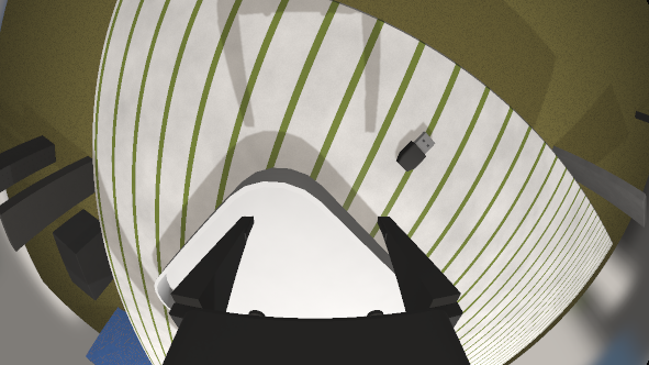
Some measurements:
What is the depth value of the tray seen at 293,253 in centimetres?
Answer:
20.4 cm
Tell me how far into the scene the plug seen at 415,152 sits, measured from the camera. (Unit: centimetres)
Answer:
16.1 cm
What is the depth value of the spot at 564,258 in centimetres?
Answer:
23.2 cm
